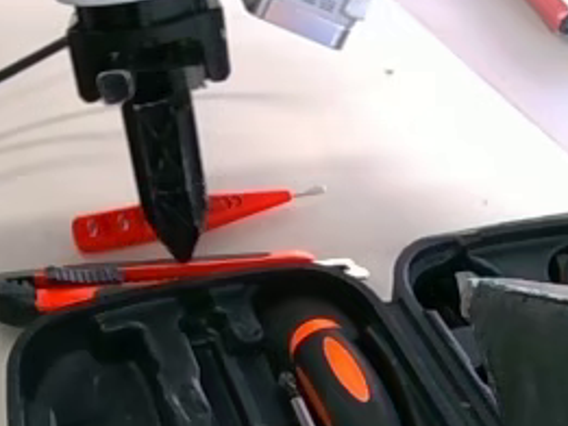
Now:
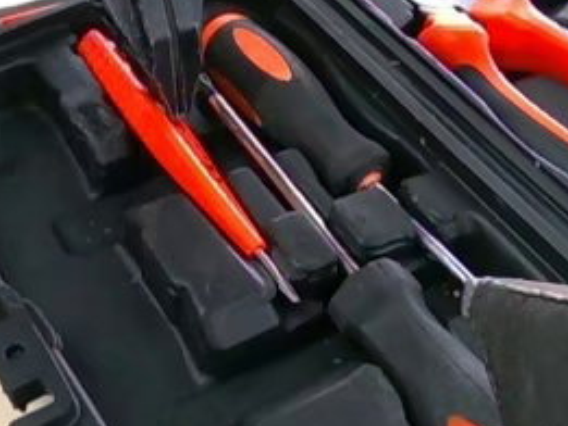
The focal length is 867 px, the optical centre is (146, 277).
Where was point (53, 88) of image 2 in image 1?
[154, 358]
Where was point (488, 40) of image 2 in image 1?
hidden
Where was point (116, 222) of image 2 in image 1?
out of view
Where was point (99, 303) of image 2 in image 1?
out of view
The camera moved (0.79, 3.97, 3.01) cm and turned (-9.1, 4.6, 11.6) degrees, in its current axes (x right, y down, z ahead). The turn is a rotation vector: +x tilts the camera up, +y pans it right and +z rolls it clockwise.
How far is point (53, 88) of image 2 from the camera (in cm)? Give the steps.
Match in image 1: (154, 358)
Lens distortion: small
With the camera's turn undone = (154, 358) rotated by (9.1, -4.6, -11.6) degrees = (87, 225)
Disparity in y = 225 − 88 = 137 px
Pixels from centre = 225 − 277 = -52 px
Depth = (focal length × move down − pixels from centre × move ahead) ÷ disparity = (867 × 3.97 − (-52) × 3.01) ÷ 137 = (3441.99 − (-156.52)) ÷ 137 = 3598.51 ÷ 137 = 26.3 cm
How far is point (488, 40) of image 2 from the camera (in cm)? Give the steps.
Match in image 1: hidden, so can't triangulate
Estimated depth ≈ 25.5 cm
